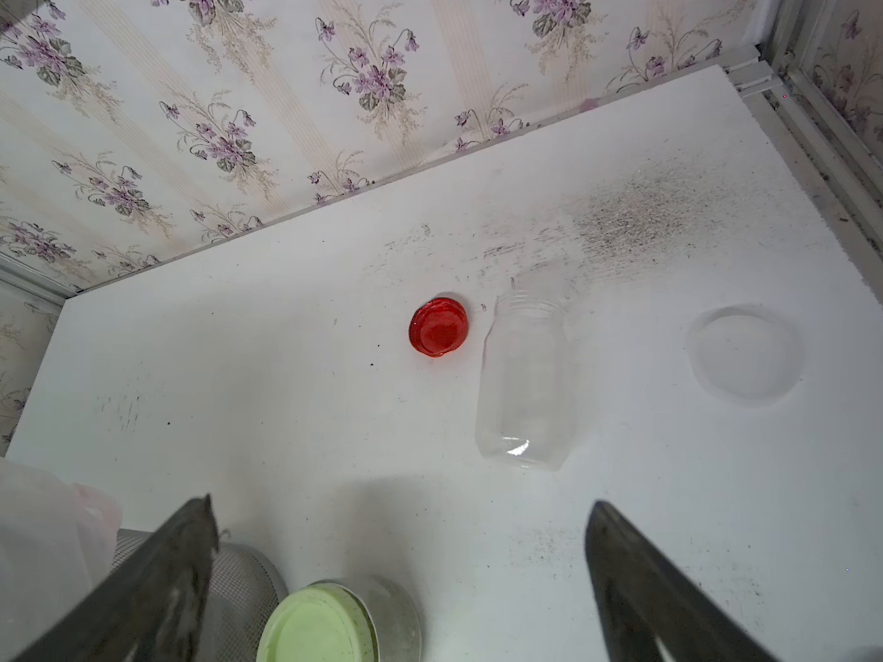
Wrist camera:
Q1. If the only one of the pale green lid at (317, 626) and the red lid at (438, 330) left unmoved is the one nearest the lens, is the pale green lid at (317, 626) left unmoved?
A1. Yes

Q2. If a horizontal line swept down the image from its top edge, which would it touch first, the pale green lid at (317, 626) or the red lid at (438, 330)?
A2. The red lid

Q3. If the red lid at (438, 330) and the pale green lid at (317, 626) were lined up directly in front of the lens without changing how far each is from it, which would be at least partly hidden, the red lid at (438, 330) or the pale green lid at (317, 626)?
A3. The red lid

